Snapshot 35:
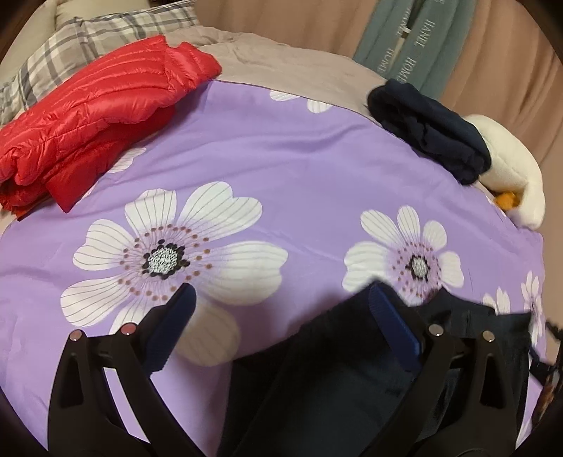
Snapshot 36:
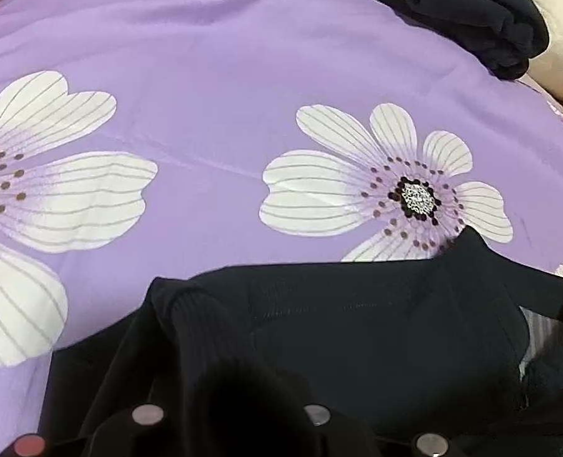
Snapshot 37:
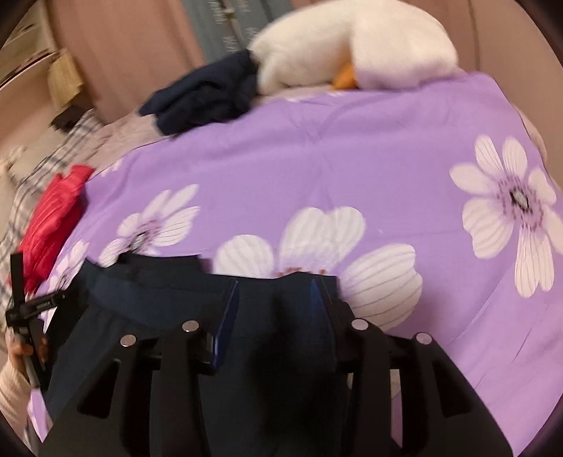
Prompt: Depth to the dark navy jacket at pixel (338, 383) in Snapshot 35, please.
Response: 0.146 meters.

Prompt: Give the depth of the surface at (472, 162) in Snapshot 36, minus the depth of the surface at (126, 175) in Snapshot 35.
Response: 0.117 meters.

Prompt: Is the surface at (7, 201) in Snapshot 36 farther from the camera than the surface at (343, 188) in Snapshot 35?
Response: No.

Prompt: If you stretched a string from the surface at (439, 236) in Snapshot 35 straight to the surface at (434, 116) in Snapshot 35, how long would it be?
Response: 0.238 meters.

